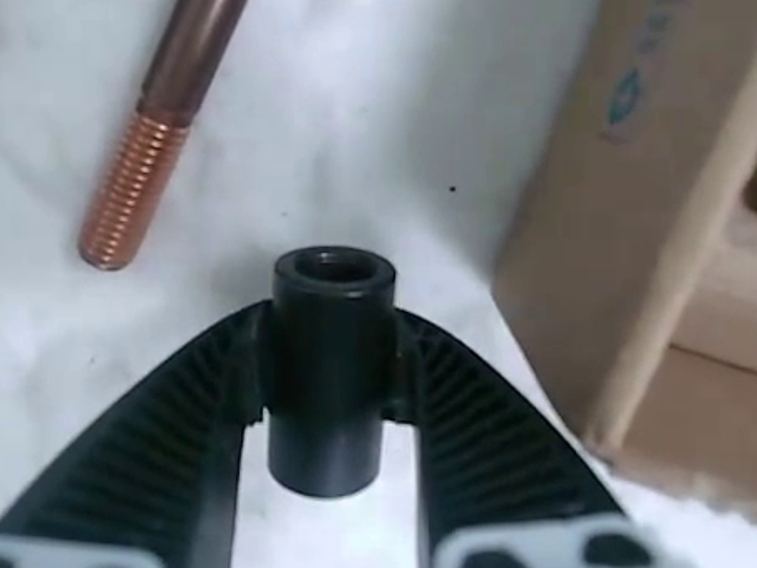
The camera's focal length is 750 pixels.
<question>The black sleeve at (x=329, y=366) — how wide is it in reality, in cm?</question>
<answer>2.5 cm</answer>
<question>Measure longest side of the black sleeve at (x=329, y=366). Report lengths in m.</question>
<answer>0.041 m</answer>
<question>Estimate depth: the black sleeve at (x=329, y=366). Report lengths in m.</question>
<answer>0.114 m</answer>
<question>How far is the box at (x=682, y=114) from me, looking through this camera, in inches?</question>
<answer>3.4 in</answer>
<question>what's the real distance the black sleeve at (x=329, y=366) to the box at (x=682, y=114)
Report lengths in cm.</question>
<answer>6.1 cm</answer>
